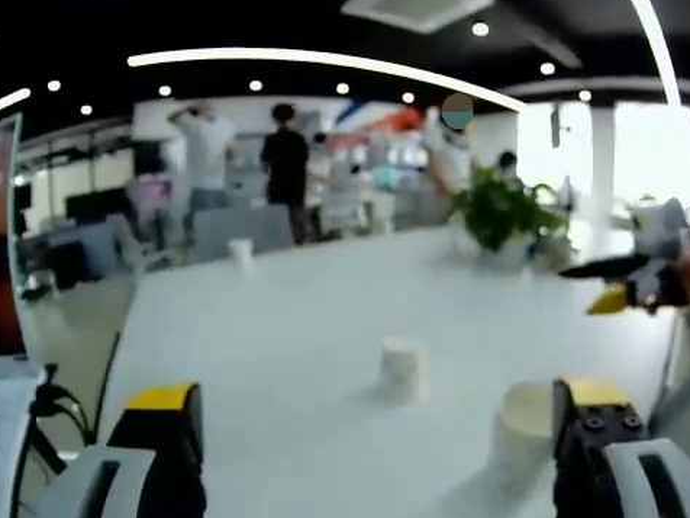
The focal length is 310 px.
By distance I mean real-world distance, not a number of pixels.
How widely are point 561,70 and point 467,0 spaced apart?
121.11 inches

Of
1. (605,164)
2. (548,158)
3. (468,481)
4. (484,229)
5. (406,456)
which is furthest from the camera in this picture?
(548,158)

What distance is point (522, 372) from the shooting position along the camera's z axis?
1.329 feet

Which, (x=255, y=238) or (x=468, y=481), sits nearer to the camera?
(x=468, y=481)

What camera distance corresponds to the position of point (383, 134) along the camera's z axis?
17.798ft

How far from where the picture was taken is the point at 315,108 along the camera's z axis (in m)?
4.974

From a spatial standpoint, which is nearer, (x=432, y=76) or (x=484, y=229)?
(x=484, y=229)

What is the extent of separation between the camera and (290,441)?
0.322m

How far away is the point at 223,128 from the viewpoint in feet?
7.157

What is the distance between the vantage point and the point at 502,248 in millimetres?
875

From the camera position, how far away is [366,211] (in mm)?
3242

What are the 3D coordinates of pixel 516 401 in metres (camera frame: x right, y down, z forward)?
(0.154, 0.131, 0.229)

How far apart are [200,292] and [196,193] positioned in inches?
69.96

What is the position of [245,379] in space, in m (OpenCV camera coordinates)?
(-0.158, 0.188, 0.443)

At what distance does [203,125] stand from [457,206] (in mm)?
2060

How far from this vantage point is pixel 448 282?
811 mm

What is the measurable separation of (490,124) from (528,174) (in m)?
1.404
